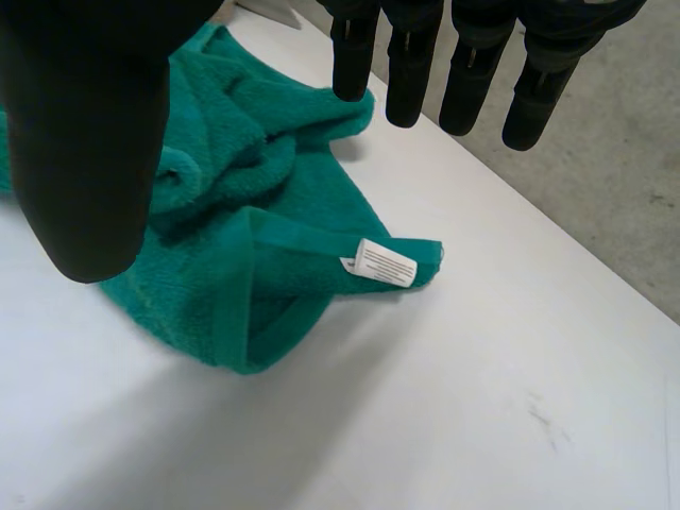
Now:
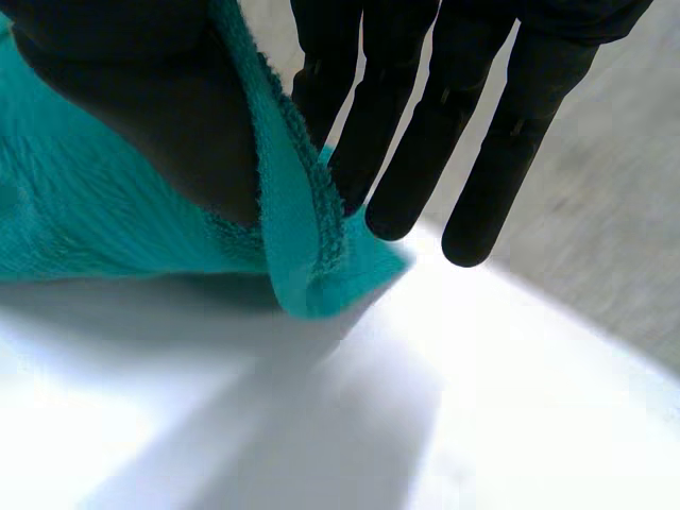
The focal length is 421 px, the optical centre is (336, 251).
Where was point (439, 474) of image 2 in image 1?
[530, 421]
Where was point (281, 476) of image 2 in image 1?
[440, 410]
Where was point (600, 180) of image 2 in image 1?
out of view
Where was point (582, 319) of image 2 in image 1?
[650, 302]
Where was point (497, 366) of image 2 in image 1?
[574, 343]
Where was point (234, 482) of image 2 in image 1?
[416, 411]
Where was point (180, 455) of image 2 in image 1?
[386, 390]
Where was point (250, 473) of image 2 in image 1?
[423, 406]
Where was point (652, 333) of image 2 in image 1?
out of view
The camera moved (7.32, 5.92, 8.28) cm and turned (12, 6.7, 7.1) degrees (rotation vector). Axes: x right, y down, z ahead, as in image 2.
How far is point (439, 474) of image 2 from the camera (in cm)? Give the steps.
In image 1: (530, 421)
Lens distortion: small
With the camera's turn undone = (530, 421) rotated by (-12, -6.7, -7.1) degrees = (516, 497)
Disparity in x = 516 - 439 = 77 px
Pixels from centre = 516 - 336 = 180 px
Depth = (focal length × move right - pixels from centre × move ahead) / disparity = (421 × 7.32 - 180 × 8.28) / 77 = (3081.72 - 1490.4) / 77 = 1591.32 / 77 = 20.7 cm
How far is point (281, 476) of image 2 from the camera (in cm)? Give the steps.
In image 1: (440, 410)
Lens distortion: small
With the camera's turn undone = (440, 410) rotated by (-12, -6.7, -7.1) degrees = (423, 502)
Disparity in x = 423 - 281 = 142 px
Pixels from centre = 423 - 336 = 87 px
Depth = (focal length × move right - pixels from centre × move ahead) / disparity = (421 × 7.32 - 87 × 8.28) / 142 = (3081.72 - 720.36) / 142 = 2361.36 / 142 = 16.6 cm
